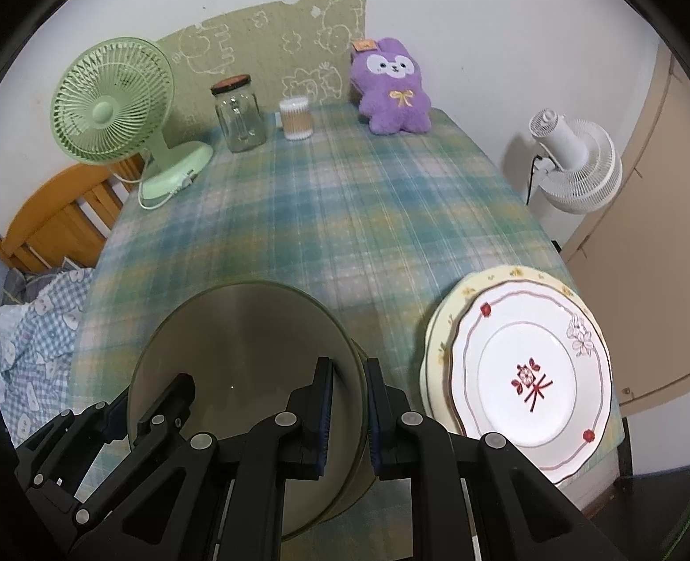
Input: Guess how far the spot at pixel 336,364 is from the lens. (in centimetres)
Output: It's roughly 11.3cm from the lens.
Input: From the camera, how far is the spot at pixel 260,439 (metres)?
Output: Estimated at 0.065m.
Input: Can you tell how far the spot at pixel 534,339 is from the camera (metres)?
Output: 0.201m from the camera.
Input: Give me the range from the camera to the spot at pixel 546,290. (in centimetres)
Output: The depth is 20.5cm.
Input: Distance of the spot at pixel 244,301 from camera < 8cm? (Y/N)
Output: N
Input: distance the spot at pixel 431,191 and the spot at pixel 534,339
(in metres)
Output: Roughly 0.237m.
